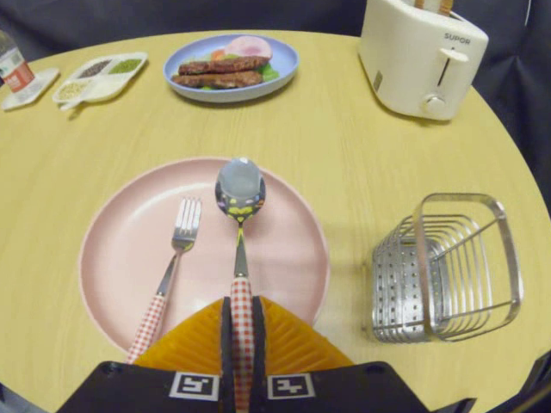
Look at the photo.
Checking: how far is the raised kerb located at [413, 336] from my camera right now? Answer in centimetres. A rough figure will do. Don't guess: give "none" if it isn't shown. none
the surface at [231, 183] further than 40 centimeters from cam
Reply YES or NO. NO
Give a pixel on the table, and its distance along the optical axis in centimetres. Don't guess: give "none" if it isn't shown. [21, 157], 27 centimeters
